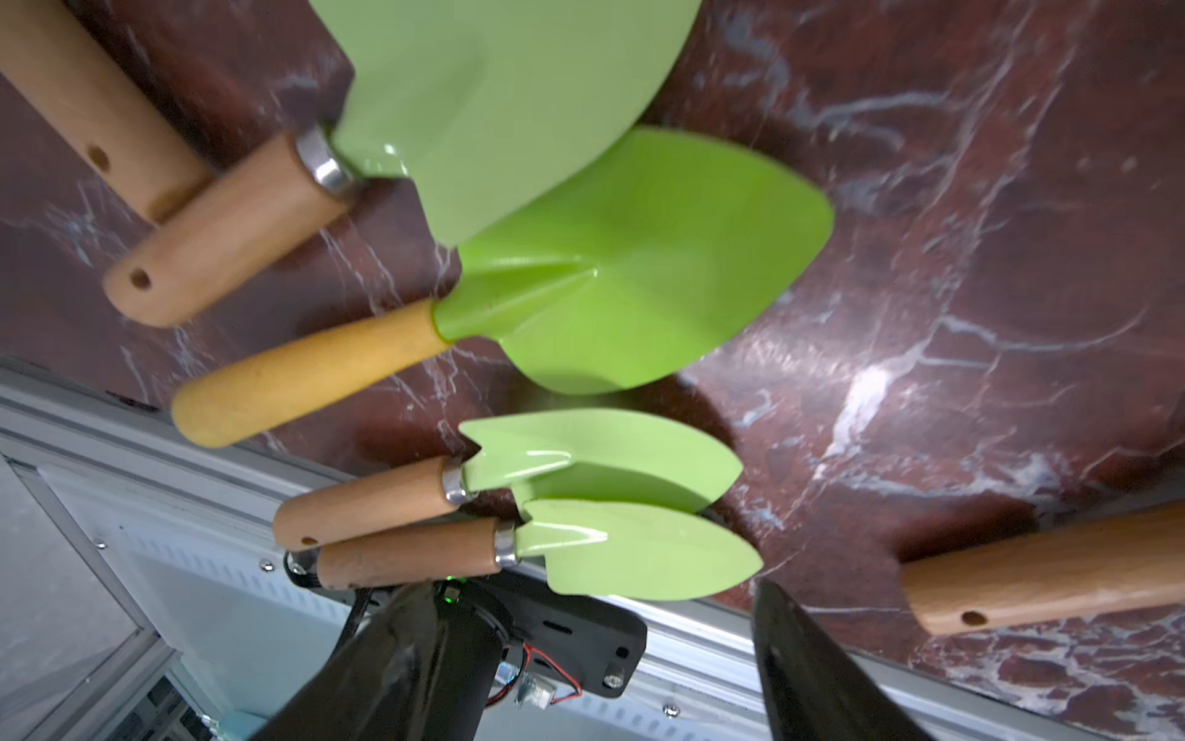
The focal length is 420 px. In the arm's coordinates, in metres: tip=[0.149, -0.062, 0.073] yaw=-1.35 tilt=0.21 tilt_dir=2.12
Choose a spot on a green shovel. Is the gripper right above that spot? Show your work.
Green shovel: pixel (569, 454)
Spot straight below the gripper: (624, 429)
Gap right in the image ≈ -0.021 m
Gap up in the image ≈ -0.017 m
Image right, in the arm's axes = (cos(yaw), sin(yaw)) = (cos(-1.35), sin(-1.35)) = (0.219, -0.976)
Image up, in the arm's axes = (-sin(yaw), cos(yaw)) = (0.976, 0.219)
Move = gap right * image right + gap up * image up = -0.021 * (0.219, -0.976) + (-0.017) * (0.976, 0.219) = (-0.021, 0.017) m
Target = tip + move = (0.149, -0.062) + (-0.021, 0.017) = (0.128, -0.045) m
Length of the move = sqrt((-0.021)^2 + 0.017^2) = 0.027 m
Lined up (within 0.02 m)? 0.027 >= 0.02, so no
